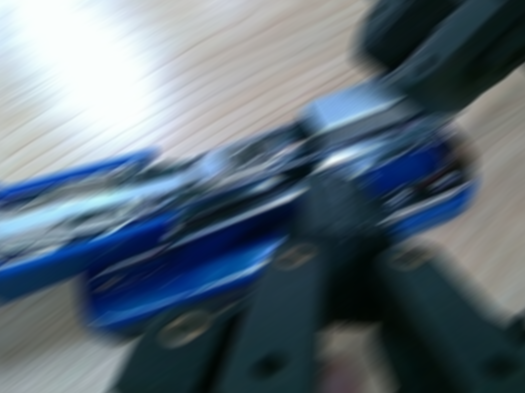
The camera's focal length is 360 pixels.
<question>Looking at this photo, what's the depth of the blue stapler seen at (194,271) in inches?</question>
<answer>It's 4.1 in away.</answer>
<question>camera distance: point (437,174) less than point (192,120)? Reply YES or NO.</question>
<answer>YES</answer>
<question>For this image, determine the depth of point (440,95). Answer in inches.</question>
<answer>Approximately 3.3 in.</answer>
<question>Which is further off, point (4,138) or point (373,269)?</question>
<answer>My answer is point (4,138).</answer>
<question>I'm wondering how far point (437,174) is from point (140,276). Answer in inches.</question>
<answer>I'd say 3.8 in.</answer>
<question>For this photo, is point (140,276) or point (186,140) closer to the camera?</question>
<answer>Going with point (140,276).</answer>
